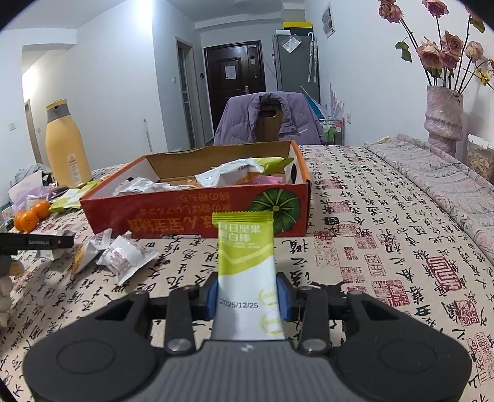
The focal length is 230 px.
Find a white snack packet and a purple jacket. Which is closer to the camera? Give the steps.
White snack packet: at (237, 172), depth ≈ 28.1 cm
Purple jacket: at (301, 126), depth ≈ 113.6 cm
Depths: 28.1 < 113.6
Closer to the camera: white snack packet
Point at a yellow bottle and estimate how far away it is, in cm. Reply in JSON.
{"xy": [67, 158], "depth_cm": 54.2}
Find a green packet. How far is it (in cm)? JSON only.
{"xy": [247, 309], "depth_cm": 11.5}
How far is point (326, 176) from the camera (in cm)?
44.2
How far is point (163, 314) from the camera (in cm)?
8.6
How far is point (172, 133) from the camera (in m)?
2.867
